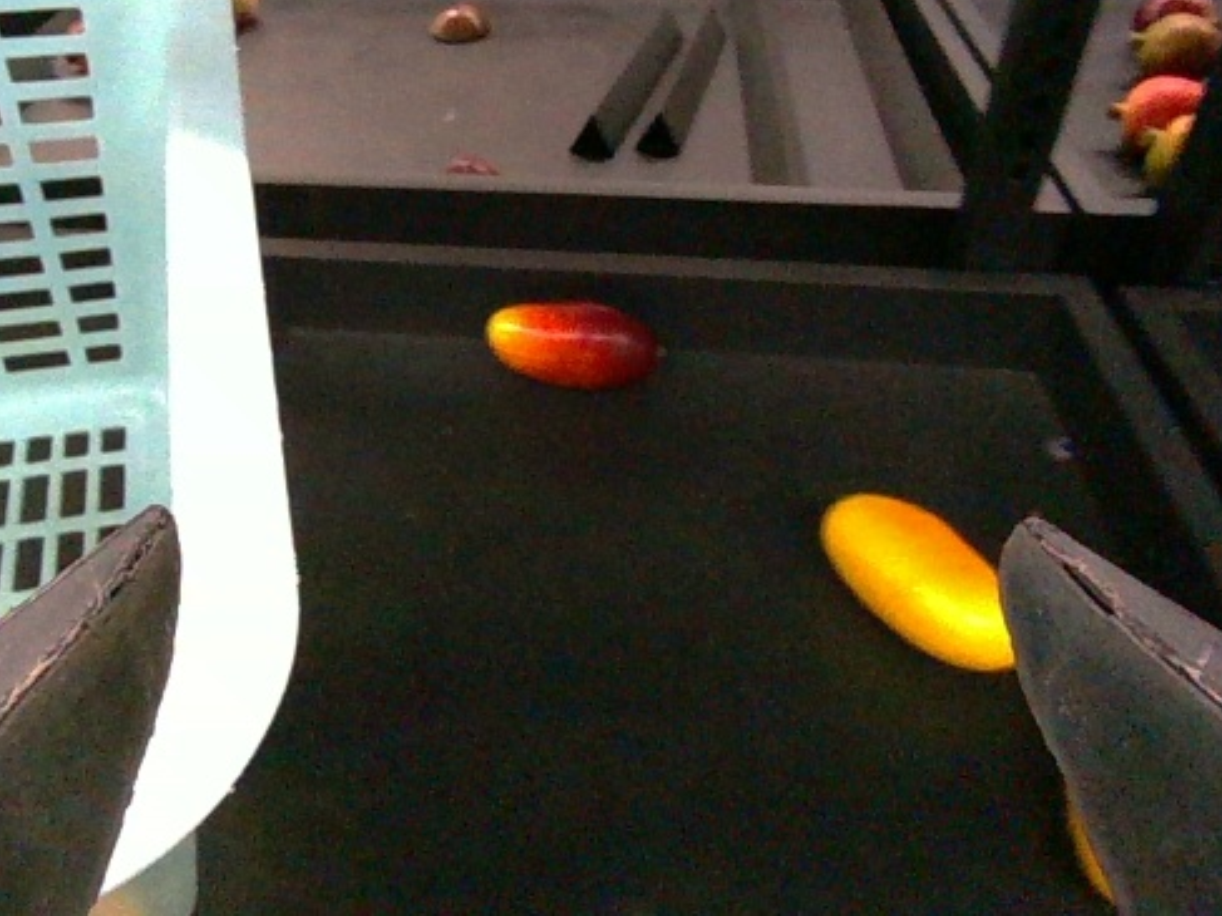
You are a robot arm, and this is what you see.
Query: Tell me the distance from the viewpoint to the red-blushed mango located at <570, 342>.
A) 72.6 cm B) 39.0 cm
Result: A
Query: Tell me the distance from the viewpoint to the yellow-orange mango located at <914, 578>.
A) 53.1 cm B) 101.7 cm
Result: A
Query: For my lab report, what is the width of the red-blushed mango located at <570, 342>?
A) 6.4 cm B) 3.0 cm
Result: A
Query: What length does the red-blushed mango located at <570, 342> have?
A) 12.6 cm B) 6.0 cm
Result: A
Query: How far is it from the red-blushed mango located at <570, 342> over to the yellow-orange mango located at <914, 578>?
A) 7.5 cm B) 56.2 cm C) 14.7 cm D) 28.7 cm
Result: D
